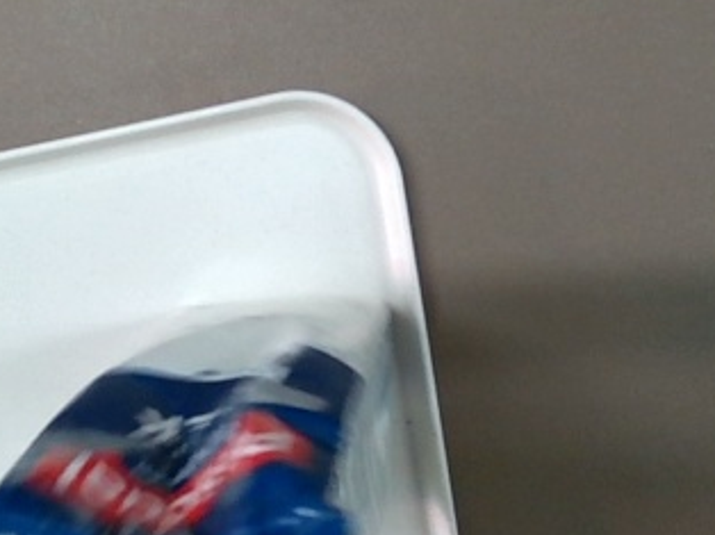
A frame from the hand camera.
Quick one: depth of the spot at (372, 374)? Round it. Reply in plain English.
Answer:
Seen from the camera, the spot at (372, 374) lies at a depth of 29 centimeters.
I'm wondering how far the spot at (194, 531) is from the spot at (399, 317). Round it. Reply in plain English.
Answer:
The spot at (399, 317) and the spot at (194, 531) sit about 18 centimeters from each other.
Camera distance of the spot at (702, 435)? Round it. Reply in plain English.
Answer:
The distance from the camera to the spot at (702, 435) is 31 centimeters.
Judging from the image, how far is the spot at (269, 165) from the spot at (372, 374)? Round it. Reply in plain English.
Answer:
As the crow flies, the spot at (269, 165) to the spot at (372, 374) is 8 centimeters.
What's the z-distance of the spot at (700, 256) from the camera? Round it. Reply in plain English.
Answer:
The spot at (700, 256) appears at a camera distance of 30 centimeters.
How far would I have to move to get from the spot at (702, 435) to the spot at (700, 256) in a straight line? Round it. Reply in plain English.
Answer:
The spot at (702, 435) and the spot at (700, 256) sit about 6 centimeters from each other.
